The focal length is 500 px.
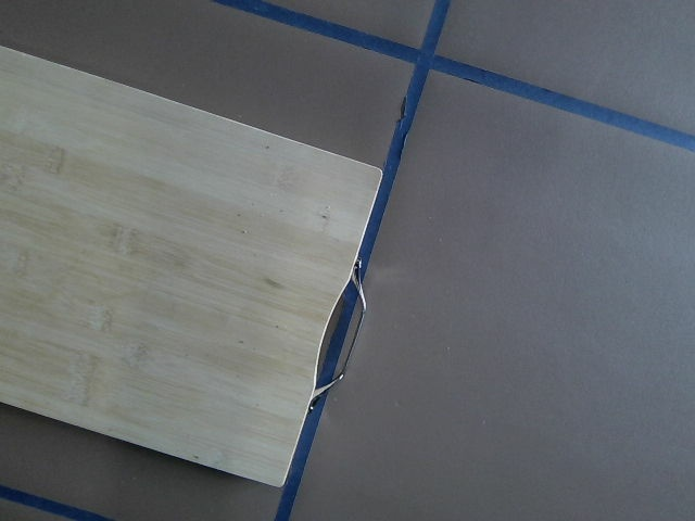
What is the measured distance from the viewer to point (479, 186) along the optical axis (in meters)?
0.367

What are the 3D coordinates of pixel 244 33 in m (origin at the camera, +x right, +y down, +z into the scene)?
(-0.075, -0.162, 0.360)

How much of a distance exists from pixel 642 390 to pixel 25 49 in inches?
20.53

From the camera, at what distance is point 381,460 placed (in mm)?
383

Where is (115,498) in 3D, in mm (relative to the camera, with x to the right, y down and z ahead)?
(-178, 184, 383)

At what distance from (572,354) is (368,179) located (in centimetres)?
20.2

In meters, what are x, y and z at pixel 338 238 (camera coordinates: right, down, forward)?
(-0.008, -0.015, 0.359)

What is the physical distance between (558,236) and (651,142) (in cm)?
9.5

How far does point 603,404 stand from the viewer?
0.380m

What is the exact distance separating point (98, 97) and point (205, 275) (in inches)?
5.75

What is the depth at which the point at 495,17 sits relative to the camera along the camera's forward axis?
0.359 metres

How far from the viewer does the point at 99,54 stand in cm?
36.1

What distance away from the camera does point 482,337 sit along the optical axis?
376 millimetres

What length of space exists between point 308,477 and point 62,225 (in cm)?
26.0

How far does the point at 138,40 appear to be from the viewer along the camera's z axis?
0.360 metres

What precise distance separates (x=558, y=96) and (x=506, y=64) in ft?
0.145

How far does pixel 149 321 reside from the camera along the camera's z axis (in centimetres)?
36.4

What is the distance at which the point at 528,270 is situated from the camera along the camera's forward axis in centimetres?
37.2
